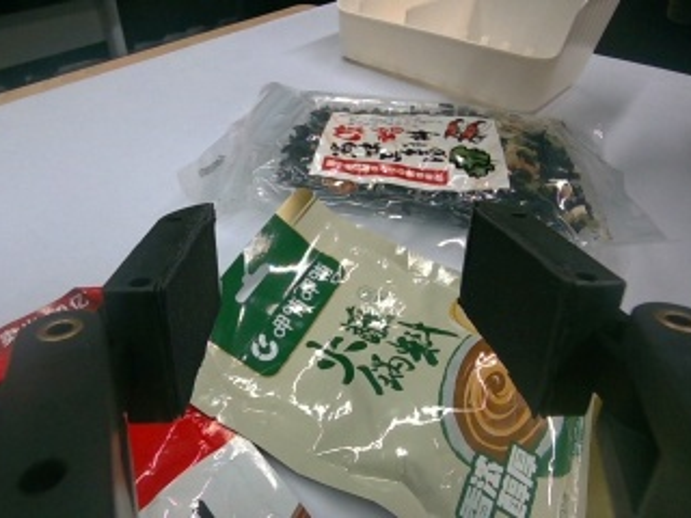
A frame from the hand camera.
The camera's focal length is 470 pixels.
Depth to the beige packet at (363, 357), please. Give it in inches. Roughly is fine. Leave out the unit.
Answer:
8
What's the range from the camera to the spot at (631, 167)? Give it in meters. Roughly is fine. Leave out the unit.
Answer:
0.37
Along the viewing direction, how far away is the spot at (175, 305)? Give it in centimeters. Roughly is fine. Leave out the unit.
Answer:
8
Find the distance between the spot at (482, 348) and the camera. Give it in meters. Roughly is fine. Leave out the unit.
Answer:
0.20
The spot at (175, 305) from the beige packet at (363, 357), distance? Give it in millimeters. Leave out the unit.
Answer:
138
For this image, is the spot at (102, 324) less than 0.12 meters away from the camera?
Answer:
yes
